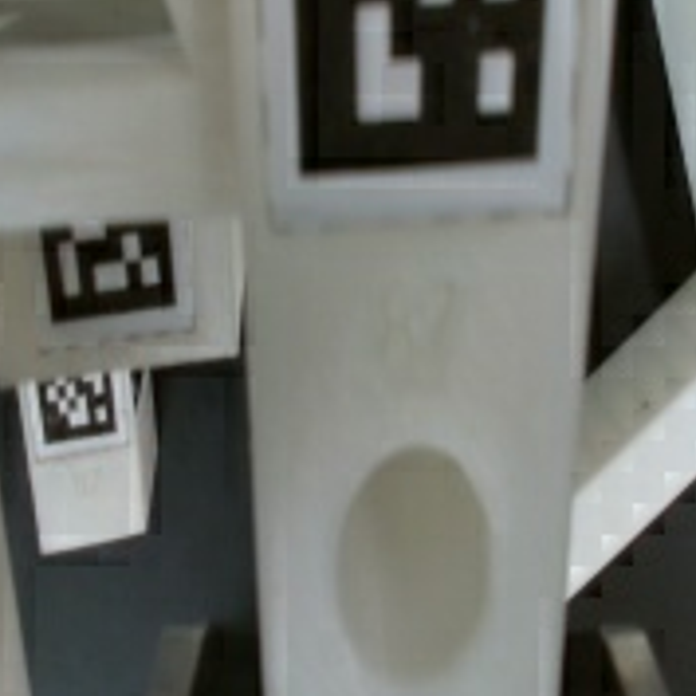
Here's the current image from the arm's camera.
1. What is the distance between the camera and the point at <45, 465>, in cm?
16.9 cm.
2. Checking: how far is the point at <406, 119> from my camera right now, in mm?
54 mm.
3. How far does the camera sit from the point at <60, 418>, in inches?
6.7 in.
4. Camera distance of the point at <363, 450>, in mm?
61 mm.
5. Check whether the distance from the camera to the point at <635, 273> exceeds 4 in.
Yes.
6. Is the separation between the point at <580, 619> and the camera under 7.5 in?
No.
